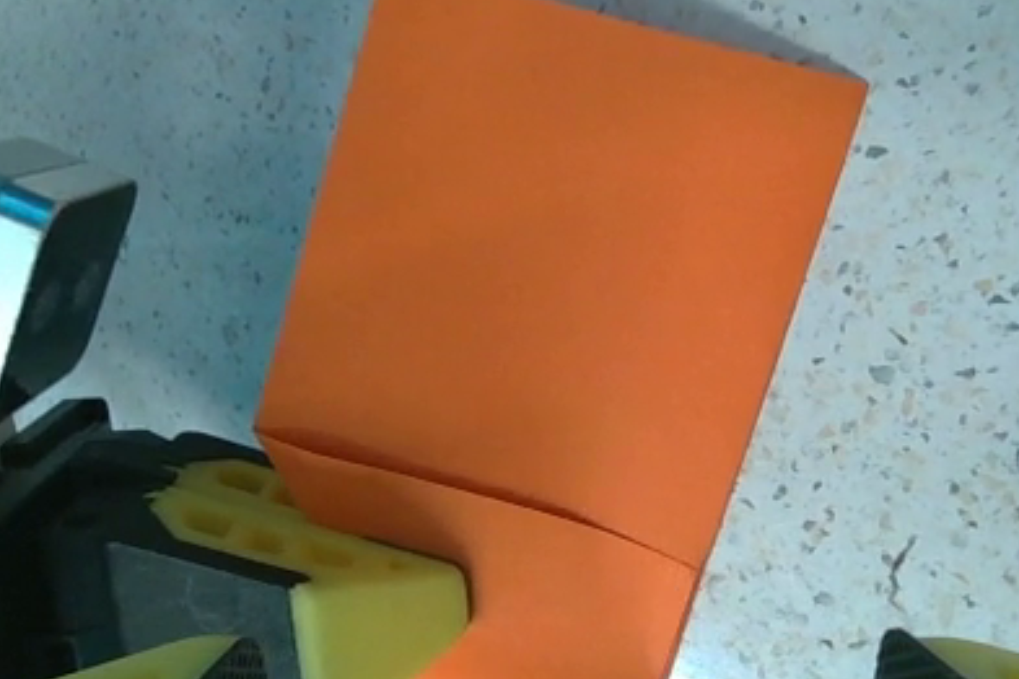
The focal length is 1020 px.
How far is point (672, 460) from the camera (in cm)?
20.2
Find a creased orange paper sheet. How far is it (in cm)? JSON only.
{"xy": [569, 216], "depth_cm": 20.4}
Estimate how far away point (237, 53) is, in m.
0.293
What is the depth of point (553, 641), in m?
0.212
